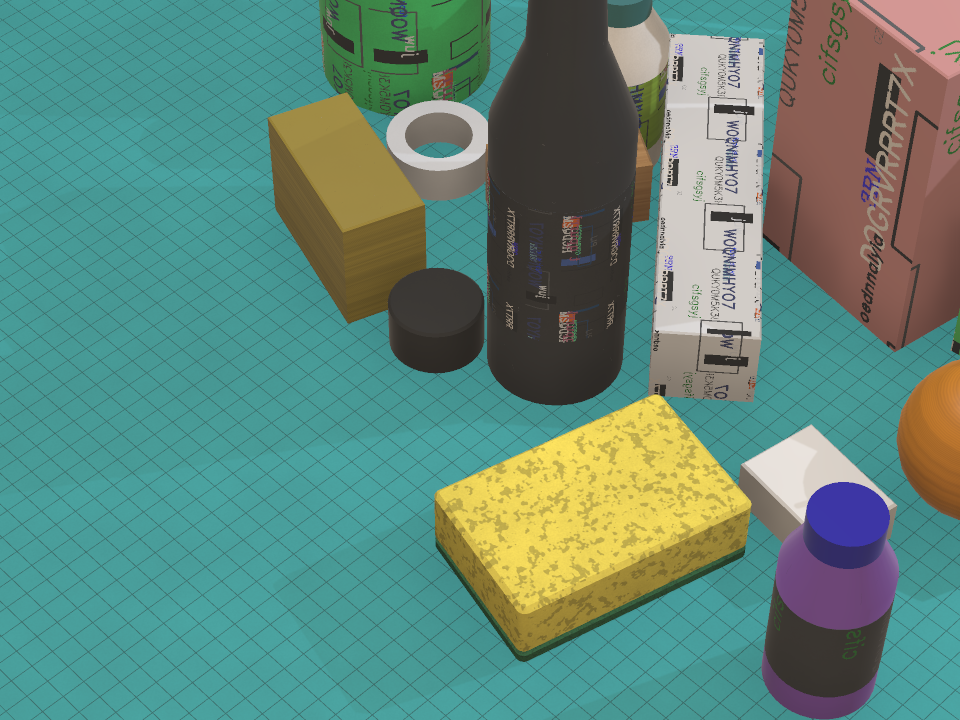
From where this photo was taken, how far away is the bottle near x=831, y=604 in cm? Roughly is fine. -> Around 85 centimeters.
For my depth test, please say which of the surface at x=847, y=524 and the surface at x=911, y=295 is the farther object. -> The surface at x=911, y=295.
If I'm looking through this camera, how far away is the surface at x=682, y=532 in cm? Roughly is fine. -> Around 92 centimeters.
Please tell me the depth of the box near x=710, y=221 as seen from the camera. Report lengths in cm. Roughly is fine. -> Around 103 centimeters.
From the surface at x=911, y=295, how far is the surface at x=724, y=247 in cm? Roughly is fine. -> Around 8 centimeters.
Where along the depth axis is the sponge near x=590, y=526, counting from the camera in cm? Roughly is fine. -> Around 92 centimeters.
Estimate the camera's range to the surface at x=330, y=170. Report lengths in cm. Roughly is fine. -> Around 102 centimeters.
